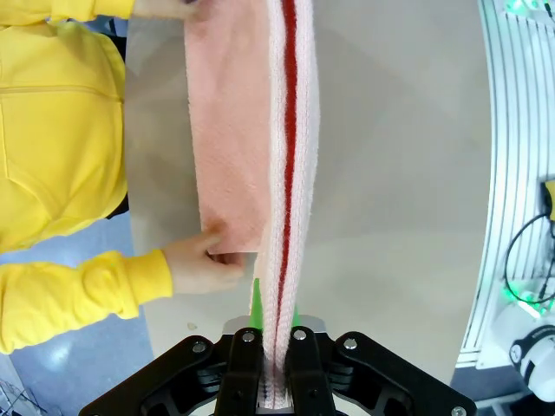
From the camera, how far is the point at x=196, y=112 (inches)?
About 17.4 in.
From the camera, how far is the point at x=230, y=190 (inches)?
About 17.8 in.
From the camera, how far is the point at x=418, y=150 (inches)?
About 16.6 in.
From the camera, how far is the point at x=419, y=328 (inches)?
About 18.6 in.
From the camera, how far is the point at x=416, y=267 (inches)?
About 17.9 in.
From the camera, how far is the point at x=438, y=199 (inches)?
About 16.9 in.
